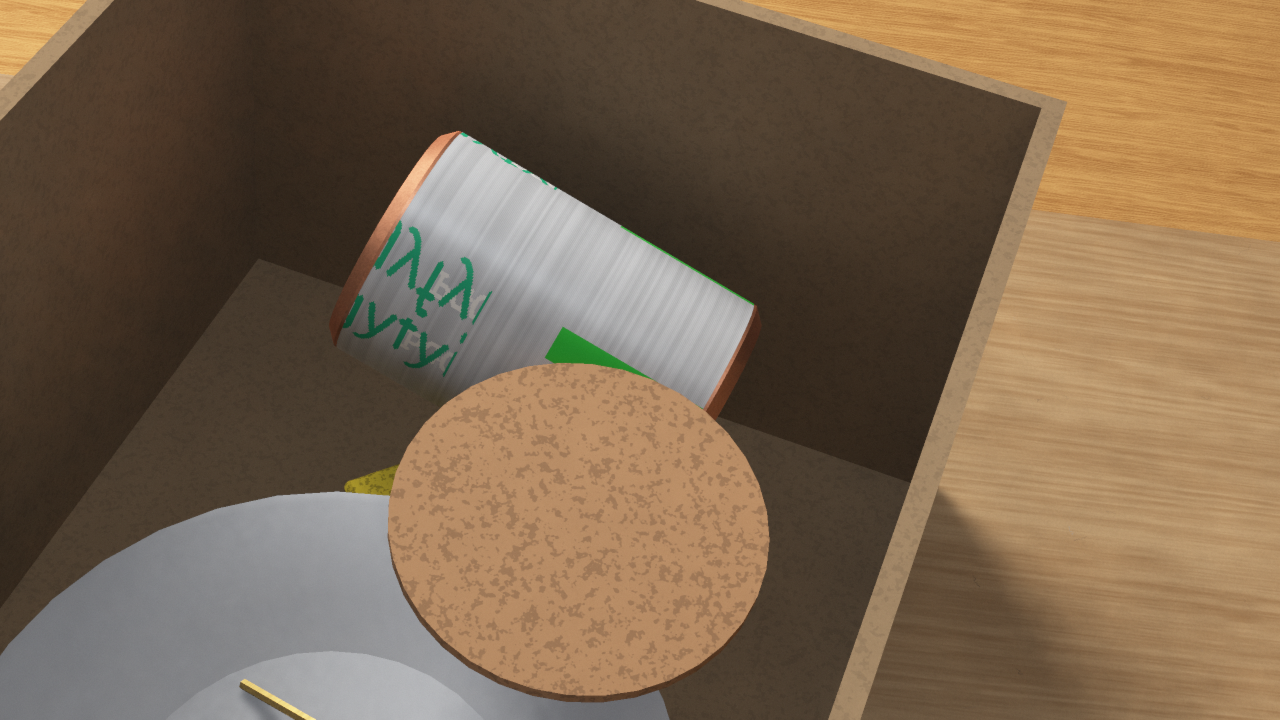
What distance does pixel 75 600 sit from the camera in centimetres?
55.0

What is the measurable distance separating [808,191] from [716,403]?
0.086 meters

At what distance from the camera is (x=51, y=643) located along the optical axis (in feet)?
1.785

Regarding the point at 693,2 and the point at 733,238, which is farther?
the point at 733,238

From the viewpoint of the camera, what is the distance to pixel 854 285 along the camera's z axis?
0.638 meters

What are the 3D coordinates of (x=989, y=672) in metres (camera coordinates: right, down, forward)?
(0.111, 0.100, 0.643)

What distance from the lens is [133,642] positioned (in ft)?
1.809

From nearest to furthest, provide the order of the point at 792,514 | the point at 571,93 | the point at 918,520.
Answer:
the point at 918,520 < the point at 571,93 < the point at 792,514

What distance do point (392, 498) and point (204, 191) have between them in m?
0.176

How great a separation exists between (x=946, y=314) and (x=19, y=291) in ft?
0.912

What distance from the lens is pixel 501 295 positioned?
22.23 inches

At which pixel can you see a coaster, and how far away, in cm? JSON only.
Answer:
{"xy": [577, 532], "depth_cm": 53.2}

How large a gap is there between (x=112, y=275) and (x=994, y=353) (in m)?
0.319

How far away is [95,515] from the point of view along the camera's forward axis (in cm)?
64.1

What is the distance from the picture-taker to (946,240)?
613mm

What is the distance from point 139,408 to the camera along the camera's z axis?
66.7 cm

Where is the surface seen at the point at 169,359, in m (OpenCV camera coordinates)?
(-0.158, 0.000, 0.678)
